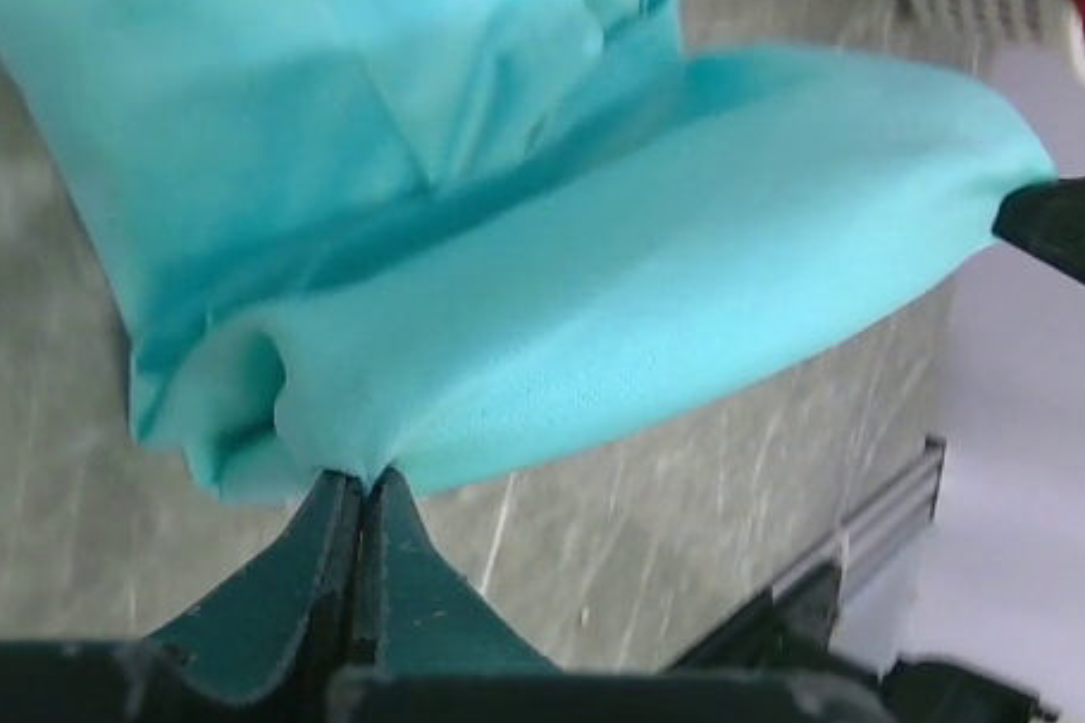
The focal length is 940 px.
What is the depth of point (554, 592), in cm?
40.9
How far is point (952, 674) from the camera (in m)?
0.503
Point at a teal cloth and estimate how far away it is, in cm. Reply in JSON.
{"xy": [428, 213], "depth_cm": 27.9}
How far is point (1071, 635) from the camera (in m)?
0.713
